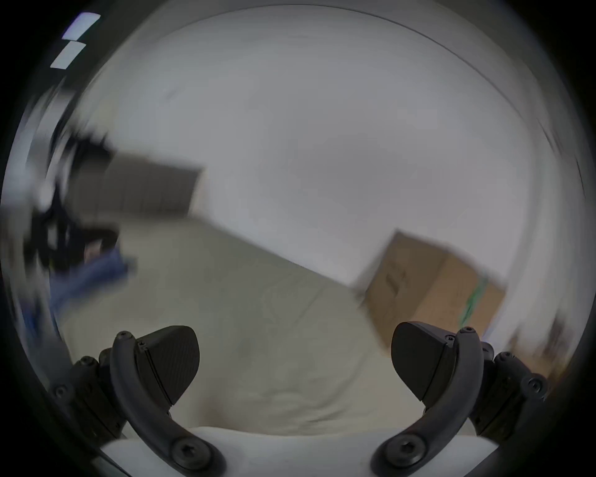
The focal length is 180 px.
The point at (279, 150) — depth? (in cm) 110.5 centimeters from the camera.
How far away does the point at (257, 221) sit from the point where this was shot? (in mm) Its depth is about 1212 millimeters.
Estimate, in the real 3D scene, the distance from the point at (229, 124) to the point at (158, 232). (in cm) 96.4 centimeters
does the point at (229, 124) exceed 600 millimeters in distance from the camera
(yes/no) yes
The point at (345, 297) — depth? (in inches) Approximately 37.3 inches.
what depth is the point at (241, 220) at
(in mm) 1232 millimeters from the camera.
